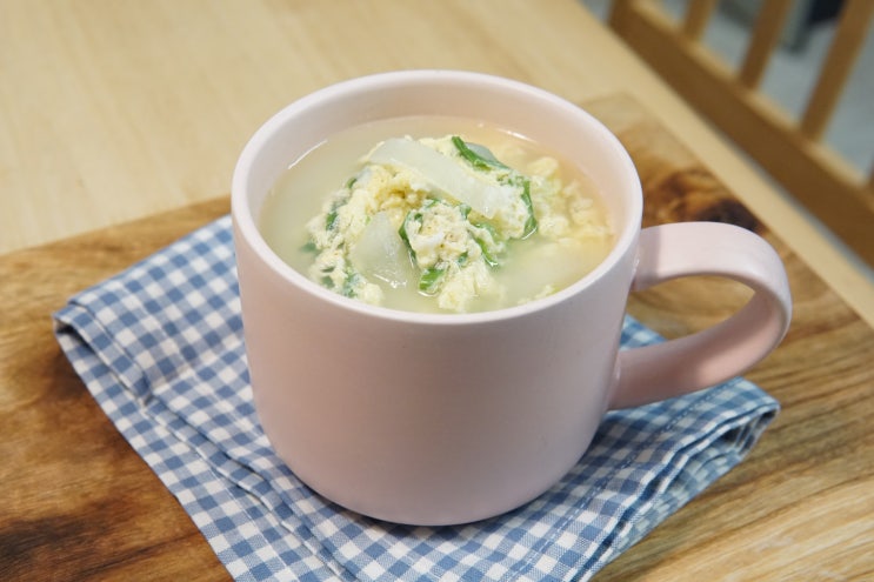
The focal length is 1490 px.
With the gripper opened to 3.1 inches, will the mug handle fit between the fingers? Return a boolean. true
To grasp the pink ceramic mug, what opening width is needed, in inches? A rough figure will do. 4 inches
